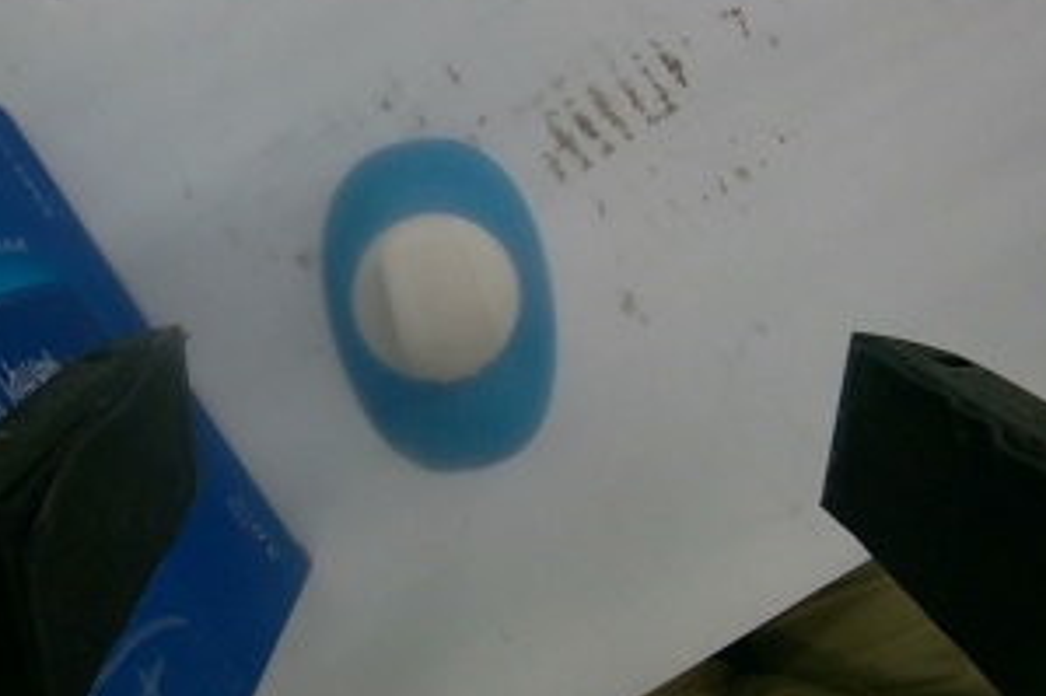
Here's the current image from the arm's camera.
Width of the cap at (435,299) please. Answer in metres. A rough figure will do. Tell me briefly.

Somewhere near 0.03 metres.

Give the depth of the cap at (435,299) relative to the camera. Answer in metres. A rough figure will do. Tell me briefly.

0.14 metres.

